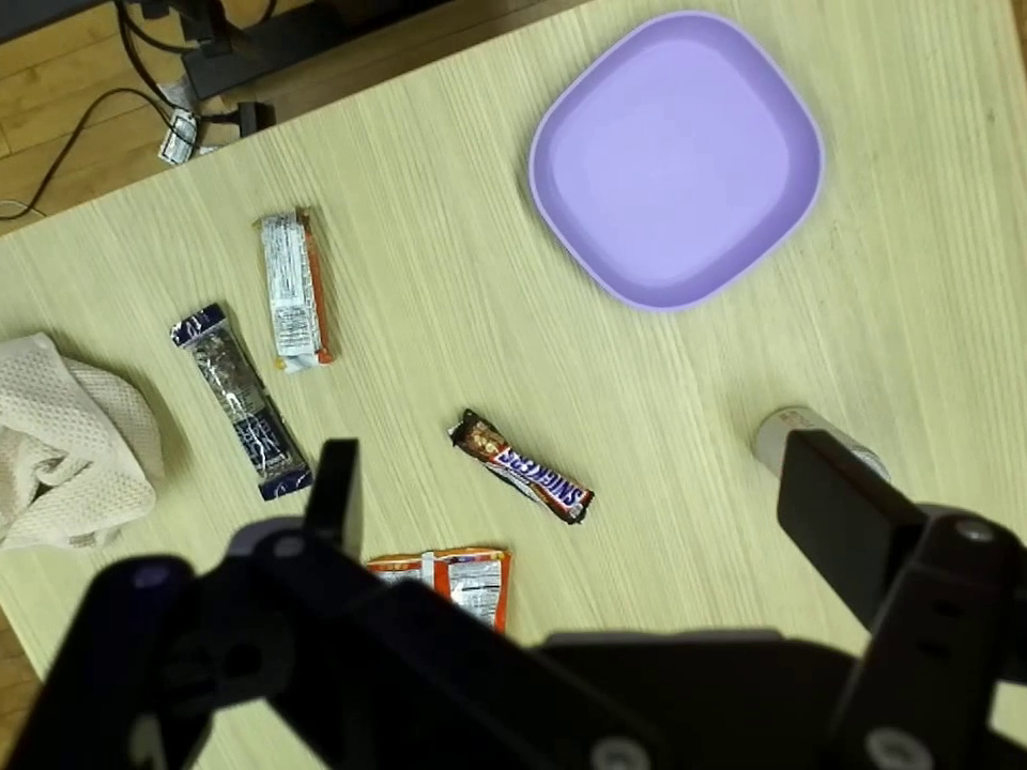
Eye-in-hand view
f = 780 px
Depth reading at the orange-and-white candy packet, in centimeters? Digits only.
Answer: 64
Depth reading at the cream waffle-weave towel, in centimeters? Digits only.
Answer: 60
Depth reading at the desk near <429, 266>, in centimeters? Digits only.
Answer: 61
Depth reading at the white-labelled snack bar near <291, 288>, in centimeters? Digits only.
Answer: 59
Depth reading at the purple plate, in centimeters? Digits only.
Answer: 58
